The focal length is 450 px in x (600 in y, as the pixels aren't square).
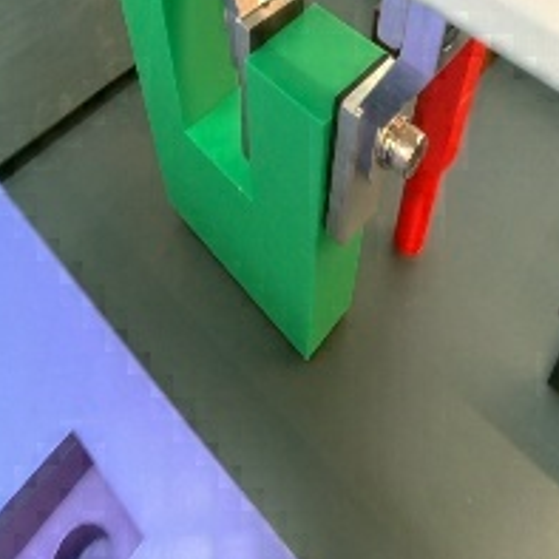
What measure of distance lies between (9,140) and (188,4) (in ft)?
0.523

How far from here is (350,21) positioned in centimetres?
32.1

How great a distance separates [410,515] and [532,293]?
0.103 meters

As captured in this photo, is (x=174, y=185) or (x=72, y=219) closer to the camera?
(x=174, y=185)

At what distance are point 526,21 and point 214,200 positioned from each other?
0.466 ft

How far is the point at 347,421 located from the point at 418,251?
0.078 metres

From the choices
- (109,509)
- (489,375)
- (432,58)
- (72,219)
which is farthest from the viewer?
(72,219)

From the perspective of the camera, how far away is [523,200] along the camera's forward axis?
0.778ft

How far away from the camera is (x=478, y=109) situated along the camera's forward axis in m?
0.271

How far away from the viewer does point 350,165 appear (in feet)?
0.396

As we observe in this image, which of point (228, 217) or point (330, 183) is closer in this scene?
point (330, 183)

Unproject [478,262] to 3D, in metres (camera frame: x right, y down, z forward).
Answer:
(0.098, -0.006, 0.220)

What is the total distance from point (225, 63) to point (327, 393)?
4.39 inches

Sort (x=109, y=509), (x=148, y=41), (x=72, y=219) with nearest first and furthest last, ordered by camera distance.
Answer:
(x=109, y=509) < (x=148, y=41) < (x=72, y=219)

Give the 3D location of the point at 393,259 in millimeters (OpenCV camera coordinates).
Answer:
(57, -8, 222)

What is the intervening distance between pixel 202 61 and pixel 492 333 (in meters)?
0.154

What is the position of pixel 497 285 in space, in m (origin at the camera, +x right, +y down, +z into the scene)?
(0.105, 0.002, 0.213)

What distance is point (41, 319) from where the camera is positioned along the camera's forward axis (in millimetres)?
147

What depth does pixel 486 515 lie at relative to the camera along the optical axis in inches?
6.57

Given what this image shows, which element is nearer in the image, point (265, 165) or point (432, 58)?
point (432, 58)

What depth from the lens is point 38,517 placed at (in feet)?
0.440

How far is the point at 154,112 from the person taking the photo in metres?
0.195

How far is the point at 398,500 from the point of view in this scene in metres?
0.170
